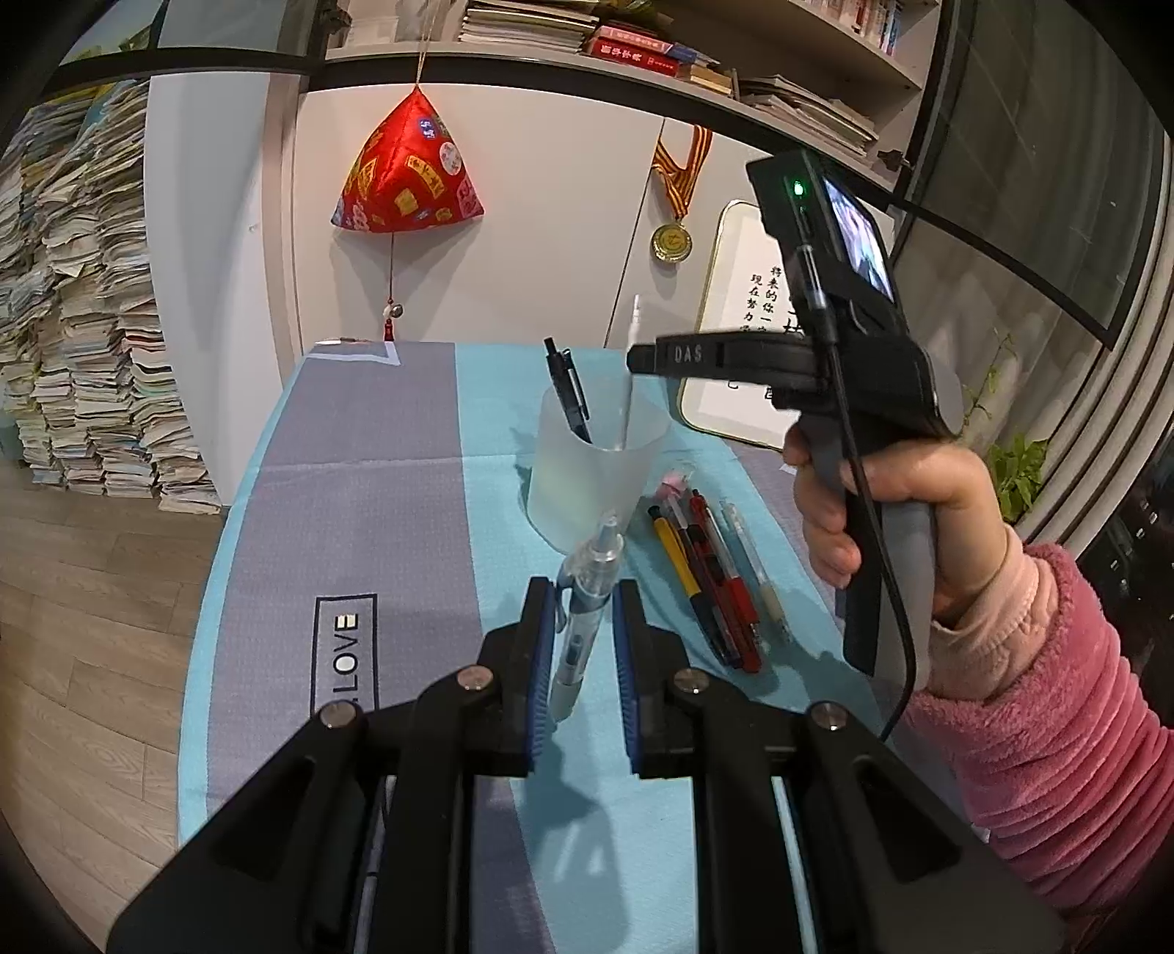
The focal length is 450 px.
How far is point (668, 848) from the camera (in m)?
0.165
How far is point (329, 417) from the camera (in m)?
0.336
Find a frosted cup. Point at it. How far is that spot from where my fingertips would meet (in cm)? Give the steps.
Where the fingertips would meet: at (589, 596), depth ≈ 13.1 cm
Frosted cup: at (580, 481), depth ≈ 25.4 cm
Forward = object depth - fingertip depth = 25.4 - 13.1 = 12.3 cm
Right of the fingertips ≈ -0.5 cm
Down from the fingertips ≈ -3.3 cm
Distance = √(forward² + right² + down²) = √(12.3² + (-0.5)² + (-3.3)²) = 12.7 cm
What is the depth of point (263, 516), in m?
0.251
